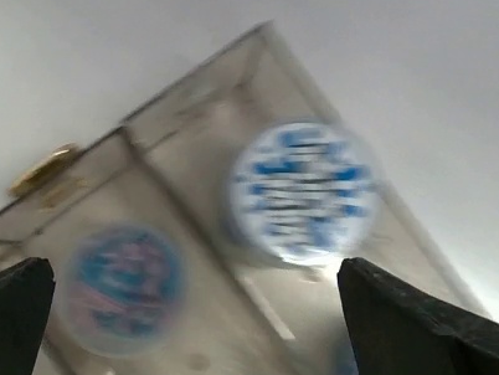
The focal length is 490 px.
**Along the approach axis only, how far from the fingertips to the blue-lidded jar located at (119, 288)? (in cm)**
~3cm

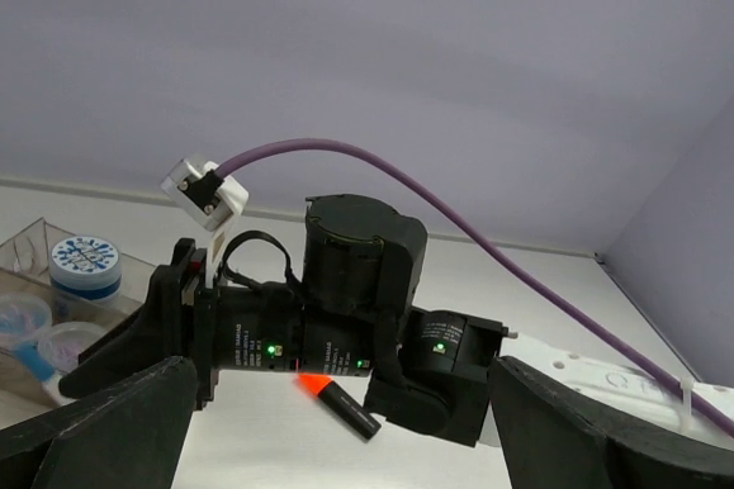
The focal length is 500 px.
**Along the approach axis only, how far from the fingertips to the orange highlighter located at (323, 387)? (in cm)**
~20cm

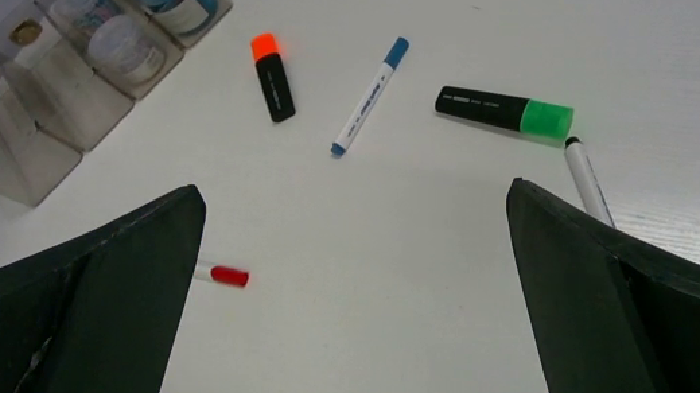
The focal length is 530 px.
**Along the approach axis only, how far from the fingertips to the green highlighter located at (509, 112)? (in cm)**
~18cm

